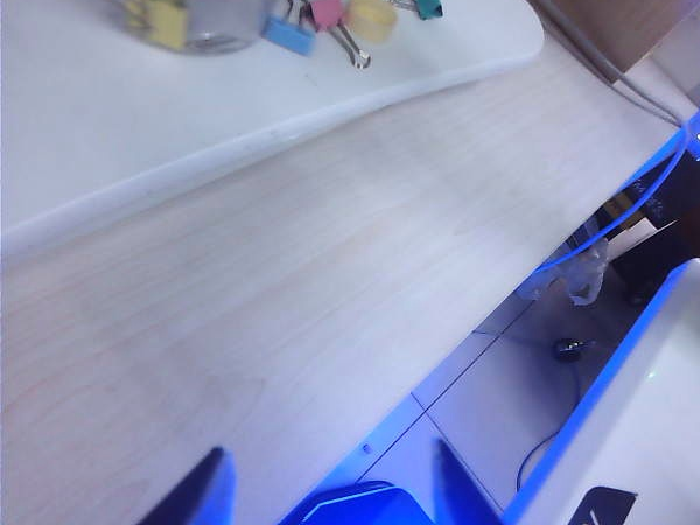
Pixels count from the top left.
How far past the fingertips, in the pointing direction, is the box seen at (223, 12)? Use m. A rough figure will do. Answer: 0.26 m
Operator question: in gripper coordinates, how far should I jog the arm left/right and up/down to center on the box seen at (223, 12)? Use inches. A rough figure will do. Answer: 3 in left, 2 in up
